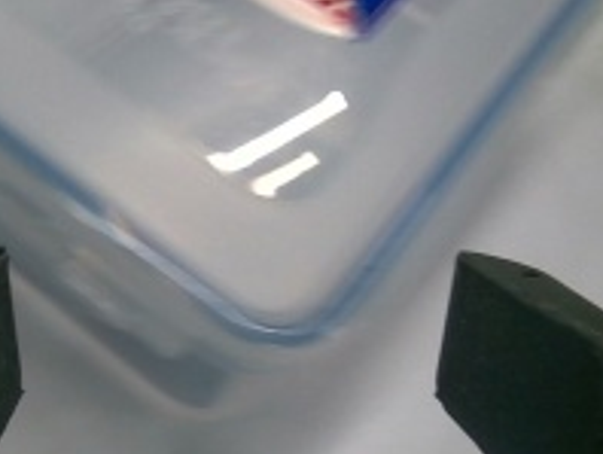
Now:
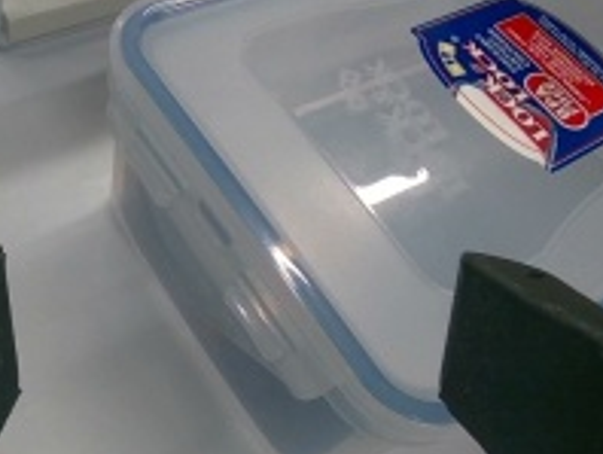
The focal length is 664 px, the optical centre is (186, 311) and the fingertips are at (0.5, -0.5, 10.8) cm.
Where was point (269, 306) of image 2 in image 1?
[109, 276]
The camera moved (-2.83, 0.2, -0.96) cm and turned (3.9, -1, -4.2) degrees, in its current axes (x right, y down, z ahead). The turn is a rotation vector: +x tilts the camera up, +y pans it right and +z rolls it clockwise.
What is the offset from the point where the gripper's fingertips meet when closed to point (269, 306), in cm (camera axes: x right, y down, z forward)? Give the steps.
In image 1: (109, 276)
Lens distortion: small
With the camera's turn undone = (109, 276) rotated by (-3.9, 1, 4.2) degrees = (122, 316)
Shift in x = 122 - 269 = -147 px
Pixels from centre = 122 - 186 = -64 px
Depth = (focal length * move right - pixels from centre * move ahead) / shift = (664 * (-2.83) - (-64) * (-0.96)) / (-147) = (-1879.12 - 61.44) / (-147) = -1940.56 / (-147) = 13.2 cm
Right of the camera = (x - centre x) * depth / focal length = (269 - 186) * 13.2 / 664 = 1.6 cm
Down from the camera = (y - centre y) * depth / focal length = (306 - 311) * 13.2 / 664 = -0.1 cm
Offset = (right, down, depth) - fingertips = (1.6, -0.1, 13.2) - (0.5, -0.5, 10.8) = (1.1, 0.4, 2.4) cm
If I closed now, would that point be between the fingertips? no
